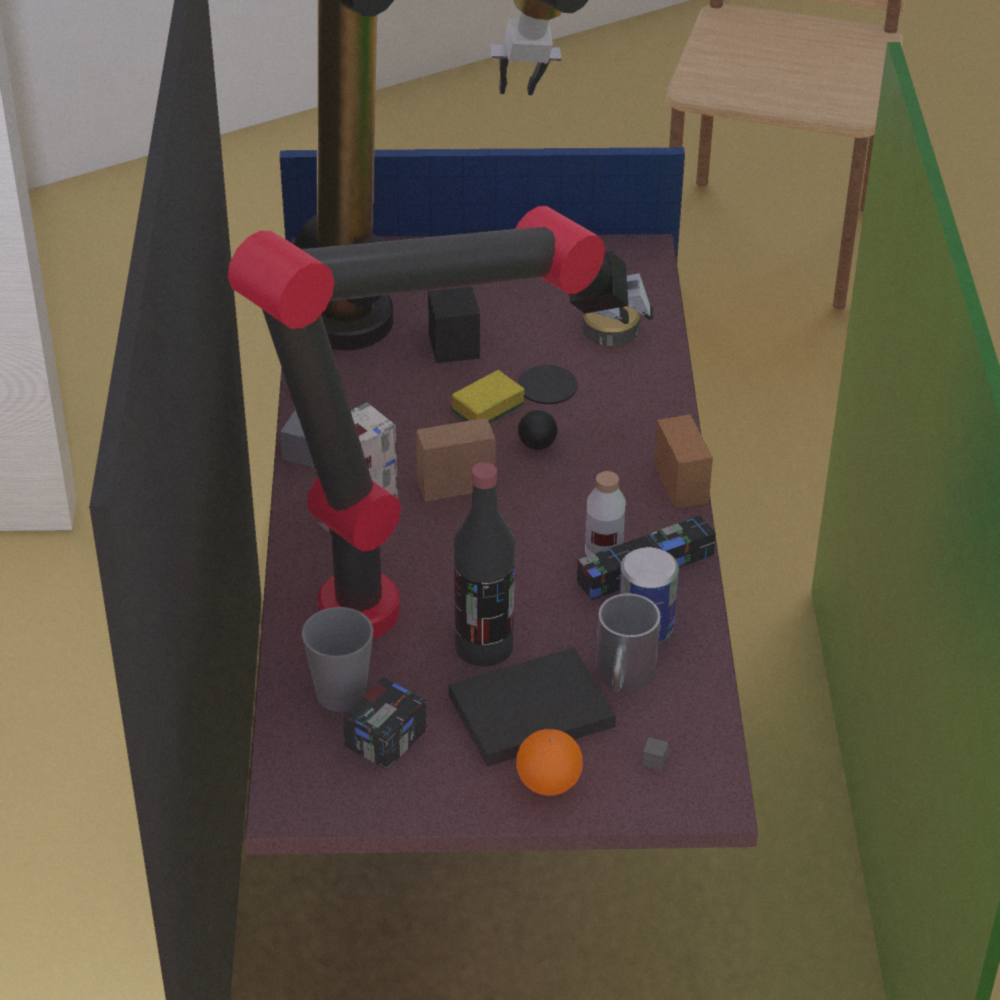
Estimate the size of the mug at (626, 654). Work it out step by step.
Real size ≈ 12.4 cm
Edges: (625, 691), (630, 594)
Apparent size = √((630 − 625)² + (691 − 594)²) = 97 px
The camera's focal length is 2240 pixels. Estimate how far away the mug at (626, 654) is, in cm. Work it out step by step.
Depth = focal length × real size ÷ apparent size = 2240 × 12.4 ÷ 97 = 286.4 cm
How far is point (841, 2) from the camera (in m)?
4.785
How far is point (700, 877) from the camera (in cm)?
366.5
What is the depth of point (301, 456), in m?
3.160
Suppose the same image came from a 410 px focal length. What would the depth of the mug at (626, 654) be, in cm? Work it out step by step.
Depth = focal length × real size ÷ apparent size = 410 × 12.4 ÷ 97 = 52.4 cm
